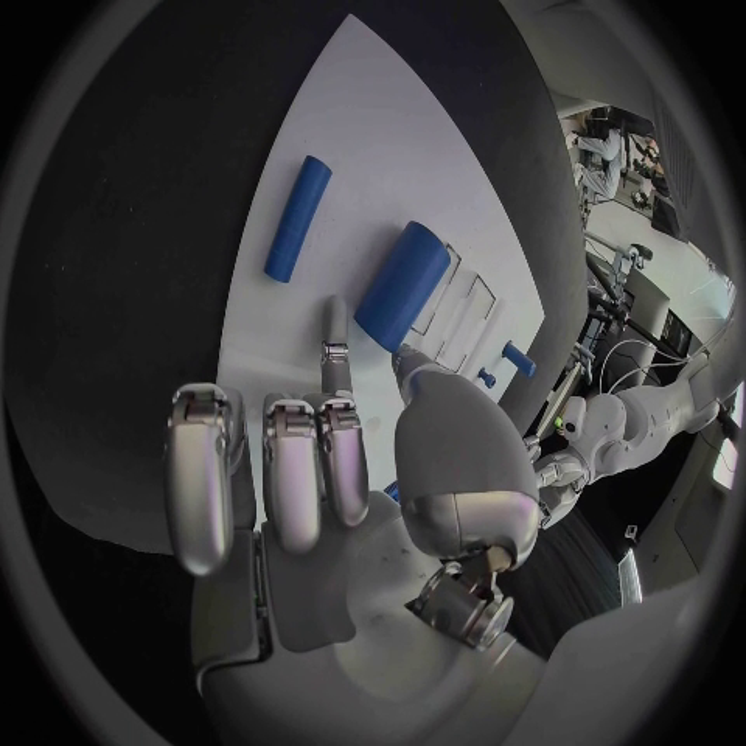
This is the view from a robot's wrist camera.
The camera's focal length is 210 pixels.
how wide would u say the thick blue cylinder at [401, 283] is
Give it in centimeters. It's about 3.1 centimeters across.
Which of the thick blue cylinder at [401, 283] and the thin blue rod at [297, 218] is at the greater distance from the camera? The more distant is the thick blue cylinder.
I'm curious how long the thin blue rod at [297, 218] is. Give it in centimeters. About 5.1 centimeters, I think.
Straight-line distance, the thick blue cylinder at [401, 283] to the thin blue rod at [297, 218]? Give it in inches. It's about 2.4 inches.
